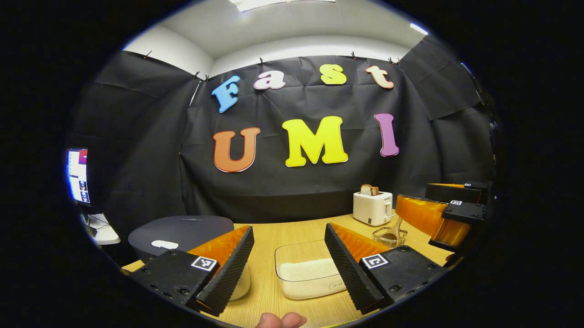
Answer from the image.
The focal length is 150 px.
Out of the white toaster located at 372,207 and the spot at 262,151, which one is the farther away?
the spot at 262,151
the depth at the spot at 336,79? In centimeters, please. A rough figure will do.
73 cm
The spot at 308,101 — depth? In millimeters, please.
757 mm
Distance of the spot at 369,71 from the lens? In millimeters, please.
680 mm
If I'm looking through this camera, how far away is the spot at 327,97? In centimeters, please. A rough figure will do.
74 cm
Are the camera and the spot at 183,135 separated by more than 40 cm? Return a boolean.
true
